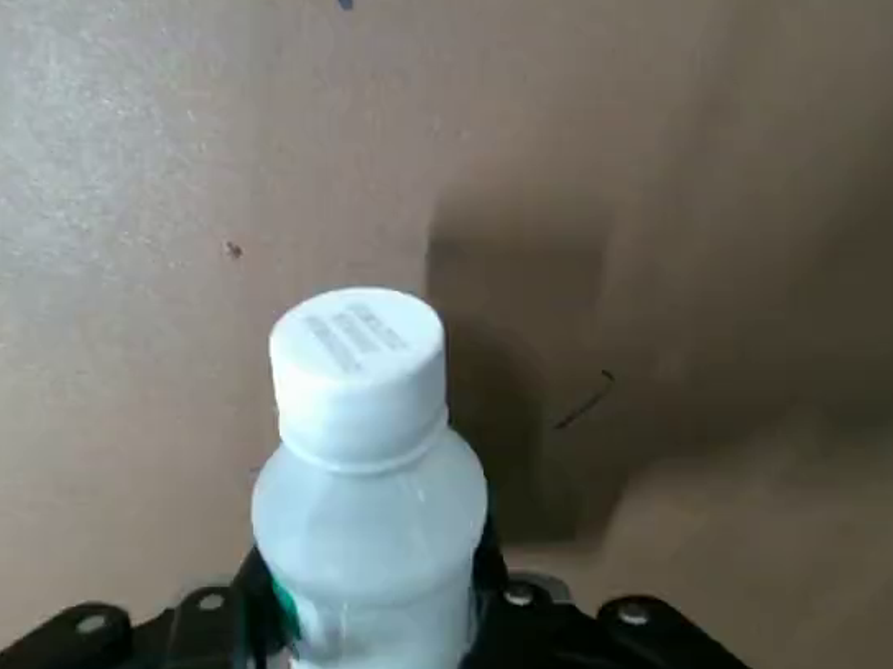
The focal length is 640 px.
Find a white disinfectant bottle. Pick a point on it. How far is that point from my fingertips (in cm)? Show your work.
Where the fingertips would meet: at (384, 536), depth ≈ 15.6 cm
White disinfectant bottle: at (372, 492), depth ≈ 10.2 cm
Forward = object depth − fingertip depth = 10.2 − 15.6 = -5.4 cm
Right of the fingertips ≈ 0.1 cm
Down from the fingertips ≈ -2.6 cm
Total distance = √(forward² + right² + down²) = √((-5.4)² + 0.1² + (-2.6)²) = 6.0 cm
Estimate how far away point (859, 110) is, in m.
0.107
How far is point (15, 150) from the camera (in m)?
0.131
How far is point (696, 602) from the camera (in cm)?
17.8
